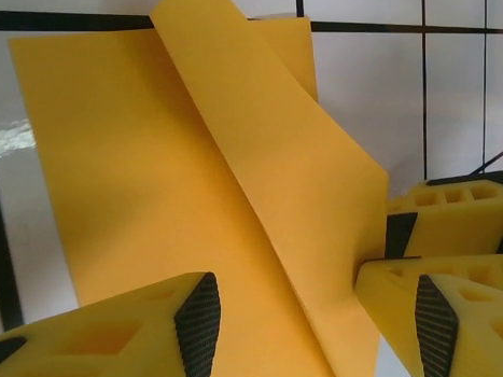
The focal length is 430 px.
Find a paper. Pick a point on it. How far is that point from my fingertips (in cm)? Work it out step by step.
Where the fingertips would meet: pixel (317, 292), depth ~ 9.4 cm
Paper: pixel (315, 189), depth ~ 13.6 cm
Ahead = object depth - fingertip depth = 13.6 - 9.4 = 4.2 cm
Right of the fingertips ~ 0.0 cm
Down from the fingertips ~ -1.8 cm
Straight-line distance = sqrt(ahead**2 + right**2 + down**2) = sqrt(4.2**2 + 0.0**2 + (-1.8)**2) = 4.6 cm
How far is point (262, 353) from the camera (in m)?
0.15
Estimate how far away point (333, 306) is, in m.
0.16
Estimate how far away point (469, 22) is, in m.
0.28
